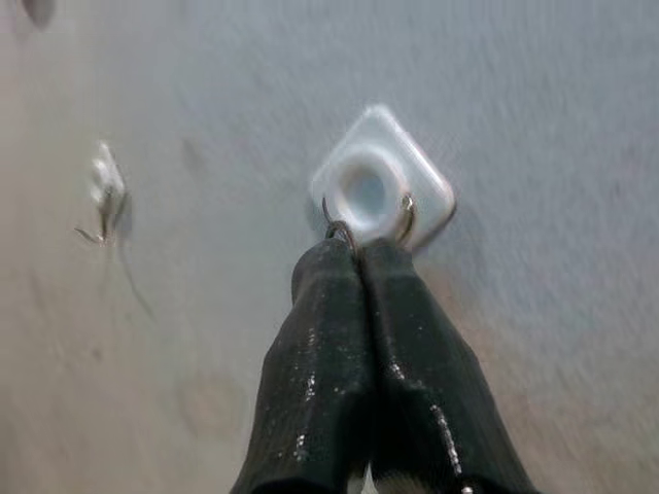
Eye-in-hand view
The distance between the camera and the plate located at [382, 180] comes out to 12 cm.
The distance between the camera and point [368, 290] comes out to 9 cm.
Looking through the camera, point [59, 338] is about 43 cm away.
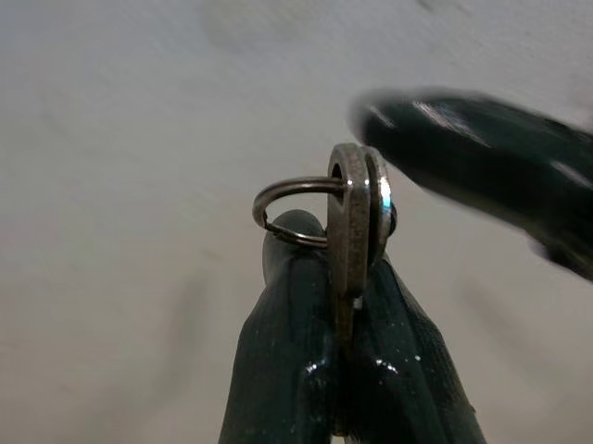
The distance between the camera and the keys located at [357, 223] comes out to 6 cm.
The distance between the camera and point [327, 329] comes out to 6 cm.
Looking through the camera, point [182, 22] is about 22 cm away.
